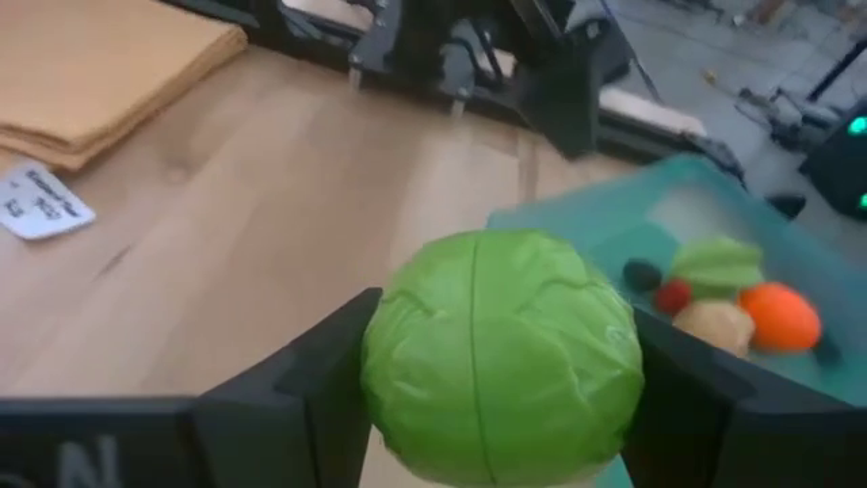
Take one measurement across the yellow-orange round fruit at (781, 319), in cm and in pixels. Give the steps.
Physical span ≈ 4.9 cm
Edge pixels: (769, 283), (793, 351)
Span in pixels = √((793 - 769)² + (351 - 283)²) = 72 px
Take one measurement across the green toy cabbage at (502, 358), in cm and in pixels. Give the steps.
Physical span ≈ 4.7 cm
Edge pixels: (363, 358), (640, 358)
Span in pixels = 640 - 363 = 277 px
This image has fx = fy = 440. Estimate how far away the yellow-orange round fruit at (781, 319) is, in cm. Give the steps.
Distance = focal length × physical span / span in pixels = 440 × 4.9 / 72 = 29.9 cm
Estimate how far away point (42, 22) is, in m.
0.336
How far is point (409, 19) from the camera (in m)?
0.414
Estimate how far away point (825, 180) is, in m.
2.486
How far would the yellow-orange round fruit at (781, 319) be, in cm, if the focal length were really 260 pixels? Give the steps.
Distance = focal length × physical span / span in pixels = 260 × 4.9 / 72 = 17.7 cm
